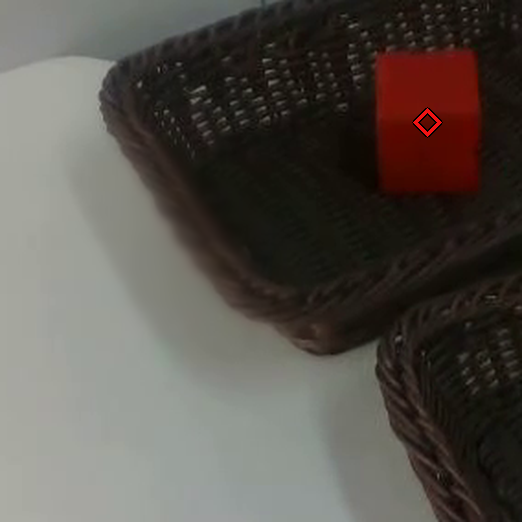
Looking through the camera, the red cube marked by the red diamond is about 21in away.
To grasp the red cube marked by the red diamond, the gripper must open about 2in.
